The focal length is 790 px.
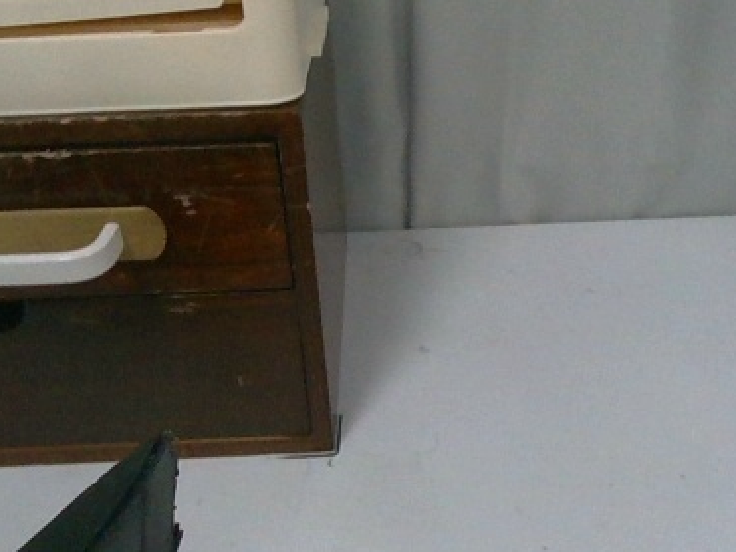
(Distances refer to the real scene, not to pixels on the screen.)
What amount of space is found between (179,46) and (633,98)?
0.40 metres

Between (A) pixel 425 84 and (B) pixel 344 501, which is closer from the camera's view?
(B) pixel 344 501

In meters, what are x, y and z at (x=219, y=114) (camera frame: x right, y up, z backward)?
(-0.063, 0.070, -0.341)

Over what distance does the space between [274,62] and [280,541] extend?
0.771 feet

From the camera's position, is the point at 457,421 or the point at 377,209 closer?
the point at 457,421

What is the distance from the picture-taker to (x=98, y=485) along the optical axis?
3.51 inches

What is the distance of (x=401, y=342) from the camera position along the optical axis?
543mm

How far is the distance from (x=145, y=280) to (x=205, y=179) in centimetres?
6.3

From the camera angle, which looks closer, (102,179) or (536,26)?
(102,179)

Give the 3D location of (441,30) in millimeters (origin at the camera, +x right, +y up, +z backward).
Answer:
(53, 177, -564)

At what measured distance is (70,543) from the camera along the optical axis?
0.08 meters

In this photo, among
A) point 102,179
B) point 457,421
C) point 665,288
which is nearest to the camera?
point 102,179

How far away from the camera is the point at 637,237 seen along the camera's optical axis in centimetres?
66.4

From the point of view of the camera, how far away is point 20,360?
0.41 metres

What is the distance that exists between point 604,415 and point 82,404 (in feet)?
0.98

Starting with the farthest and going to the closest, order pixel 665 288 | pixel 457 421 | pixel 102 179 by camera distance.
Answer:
pixel 665 288 > pixel 457 421 > pixel 102 179

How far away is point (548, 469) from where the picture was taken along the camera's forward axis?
0.44 m

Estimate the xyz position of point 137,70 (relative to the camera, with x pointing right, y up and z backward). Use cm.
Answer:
(-9.6, 8.6, -33.2)

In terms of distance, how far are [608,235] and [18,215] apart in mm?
474

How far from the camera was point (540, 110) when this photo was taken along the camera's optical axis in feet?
1.98

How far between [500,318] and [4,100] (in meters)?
0.35

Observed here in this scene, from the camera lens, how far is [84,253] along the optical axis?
0.35 meters

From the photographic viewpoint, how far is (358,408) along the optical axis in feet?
1.60
